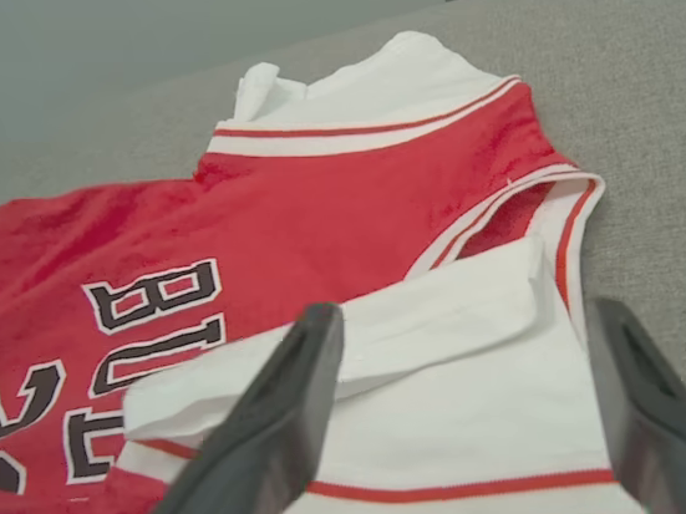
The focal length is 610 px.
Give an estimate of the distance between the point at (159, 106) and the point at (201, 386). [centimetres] 32.0
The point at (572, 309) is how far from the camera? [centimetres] 18.1
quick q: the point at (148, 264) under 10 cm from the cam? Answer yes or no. No
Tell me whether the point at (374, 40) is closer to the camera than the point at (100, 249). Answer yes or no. No
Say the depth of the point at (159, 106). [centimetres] 45.6
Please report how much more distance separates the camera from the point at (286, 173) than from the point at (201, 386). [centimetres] 10.5
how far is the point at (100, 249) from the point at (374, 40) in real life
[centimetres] 21.7
